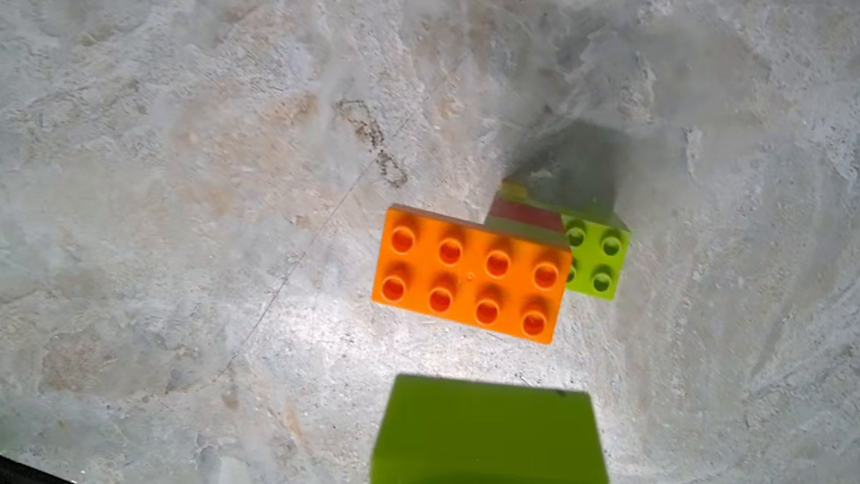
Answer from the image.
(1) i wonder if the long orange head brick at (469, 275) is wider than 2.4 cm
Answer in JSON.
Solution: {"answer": true}
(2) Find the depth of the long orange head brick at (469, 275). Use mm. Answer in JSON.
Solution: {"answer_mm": 194}
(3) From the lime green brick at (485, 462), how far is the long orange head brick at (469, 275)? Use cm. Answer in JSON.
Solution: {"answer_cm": 12.4}
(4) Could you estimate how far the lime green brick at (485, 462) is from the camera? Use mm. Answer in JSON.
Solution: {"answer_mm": 71}
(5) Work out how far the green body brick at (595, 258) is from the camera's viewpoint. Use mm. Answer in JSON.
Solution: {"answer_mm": 247}
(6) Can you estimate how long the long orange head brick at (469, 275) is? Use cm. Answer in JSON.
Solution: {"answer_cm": 6.7}
